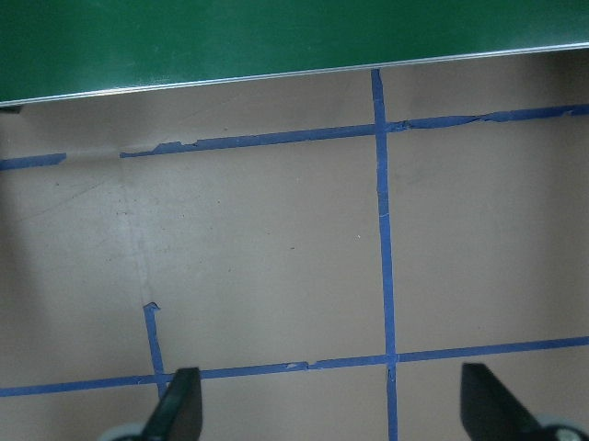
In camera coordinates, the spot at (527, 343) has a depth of 0.45 m.
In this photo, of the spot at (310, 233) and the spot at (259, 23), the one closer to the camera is the spot at (259, 23).
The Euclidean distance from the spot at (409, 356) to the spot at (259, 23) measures 0.36 m.
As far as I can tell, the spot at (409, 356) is 0.46 m from the camera.
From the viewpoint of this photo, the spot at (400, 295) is 0.44 m away.
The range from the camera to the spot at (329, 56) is 0.32 m.
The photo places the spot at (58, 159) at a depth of 0.41 m.
